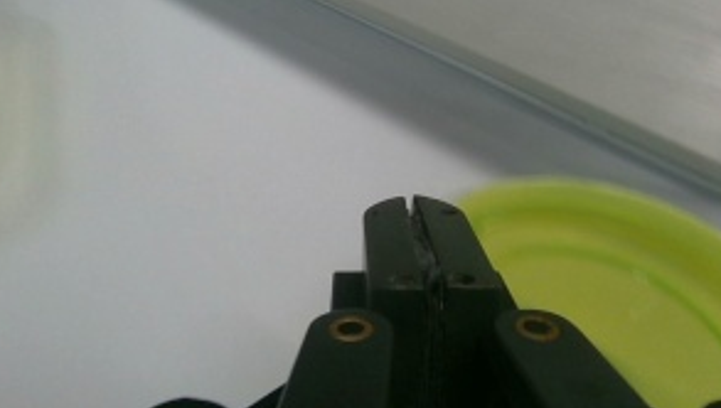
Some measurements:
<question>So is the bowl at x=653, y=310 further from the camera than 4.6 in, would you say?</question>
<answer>Yes.</answer>
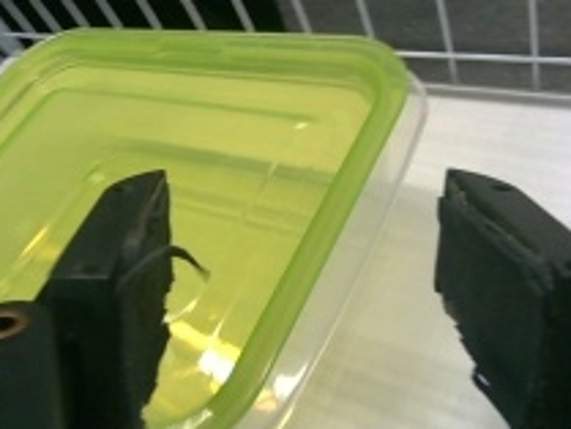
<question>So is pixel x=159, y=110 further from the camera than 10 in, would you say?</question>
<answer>No.</answer>
